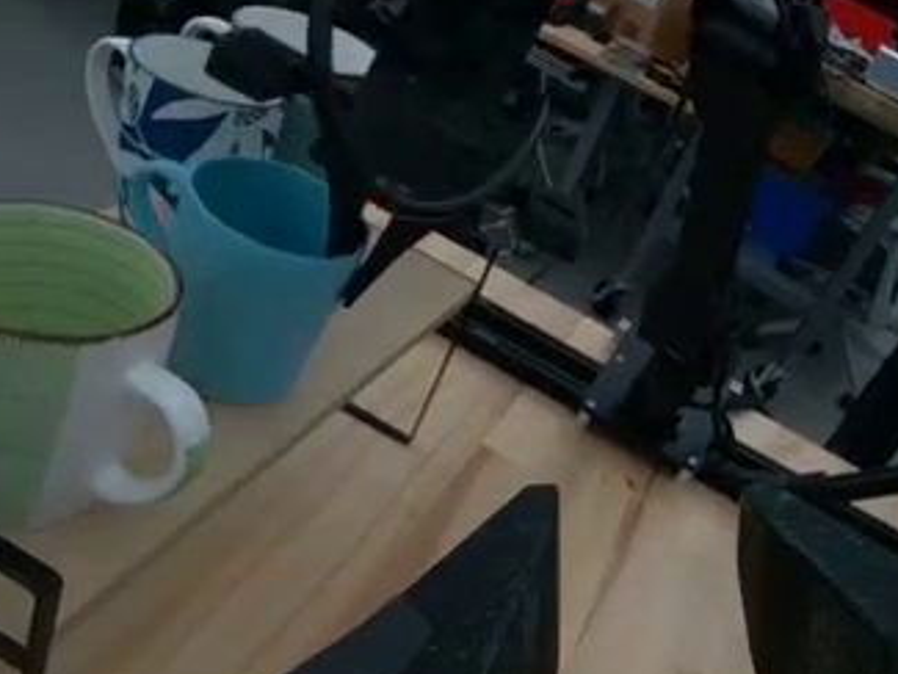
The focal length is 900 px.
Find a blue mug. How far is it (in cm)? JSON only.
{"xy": [239, 305], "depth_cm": 41.0}
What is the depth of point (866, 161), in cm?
295.6
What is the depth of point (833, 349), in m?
3.25
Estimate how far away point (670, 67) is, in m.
2.86
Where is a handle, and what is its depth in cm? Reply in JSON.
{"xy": [122, 490], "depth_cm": 33.2}
